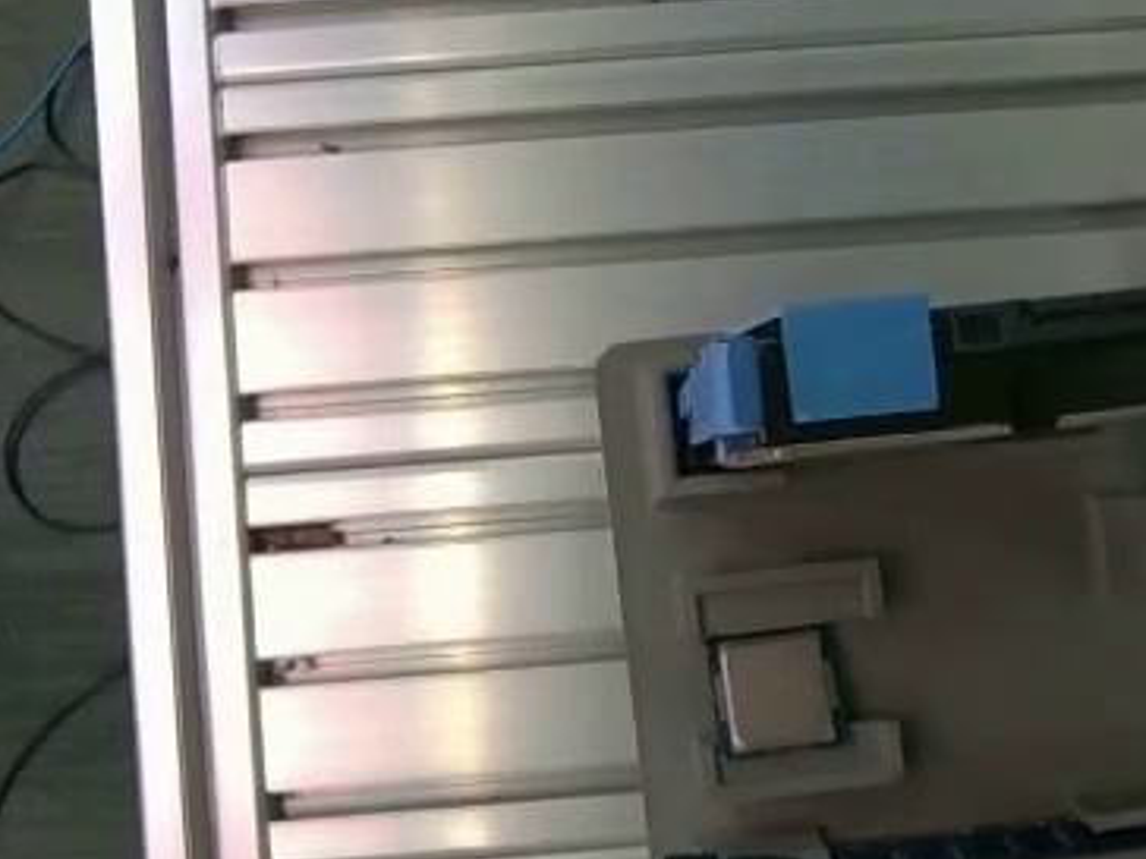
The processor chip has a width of 1.3 inches.
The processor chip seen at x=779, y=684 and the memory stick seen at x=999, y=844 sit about 3.1 inches from each other.
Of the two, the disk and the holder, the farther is the holder.
